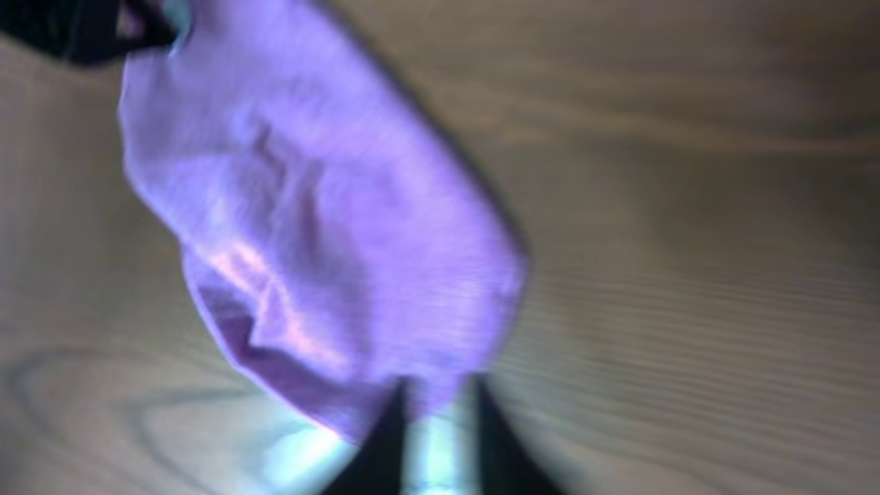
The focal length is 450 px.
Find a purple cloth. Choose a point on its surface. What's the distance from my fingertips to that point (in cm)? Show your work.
Where the fingertips would meet: at (435, 409), depth ≈ 9.5 cm
Purple cloth: at (355, 267), depth ≈ 26.9 cm
Ahead = object depth − fingertip depth = 26.9 − 9.5 = 17.4 cm
Right of the fingertips ≈ -4.8 cm
Down from the fingertips ≈ -2.2 cm
Total distance = √(ahead² + right² + down²) = √(17.4² + (-4.8)² + (-2.2)²) = 18.2 cm
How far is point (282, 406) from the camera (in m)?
0.28
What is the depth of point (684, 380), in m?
0.23
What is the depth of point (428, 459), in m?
0.26
